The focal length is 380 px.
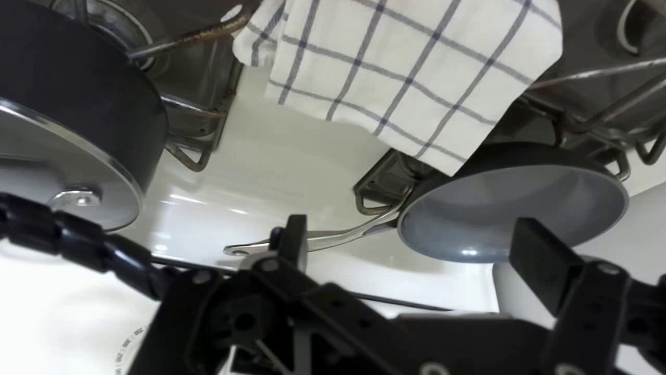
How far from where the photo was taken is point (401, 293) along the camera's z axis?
1.804ft

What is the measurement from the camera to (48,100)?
0.21m

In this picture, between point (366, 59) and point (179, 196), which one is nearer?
point (366, 59)

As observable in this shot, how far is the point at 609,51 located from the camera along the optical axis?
303mm

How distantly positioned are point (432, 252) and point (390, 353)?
368 millimetres

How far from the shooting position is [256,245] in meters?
0.37

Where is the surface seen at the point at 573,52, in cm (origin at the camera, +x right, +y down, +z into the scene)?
(18.9, -10.8, 30.4)

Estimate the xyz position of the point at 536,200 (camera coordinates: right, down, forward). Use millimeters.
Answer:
(211, 12, 402)

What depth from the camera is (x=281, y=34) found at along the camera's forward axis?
256mm

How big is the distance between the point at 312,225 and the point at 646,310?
43.3 centimetres

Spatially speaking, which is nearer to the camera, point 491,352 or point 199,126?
point 491,352

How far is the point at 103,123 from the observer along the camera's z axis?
9.22 inches

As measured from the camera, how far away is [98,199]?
0.26m

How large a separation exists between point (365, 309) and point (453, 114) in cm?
21.8

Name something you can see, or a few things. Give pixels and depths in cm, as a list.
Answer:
- stovetop (292, 162): 44.0 cm

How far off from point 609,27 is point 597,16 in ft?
0.05

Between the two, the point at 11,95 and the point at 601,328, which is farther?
the point at 11,95

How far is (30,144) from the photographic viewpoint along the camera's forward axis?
22.2 cm
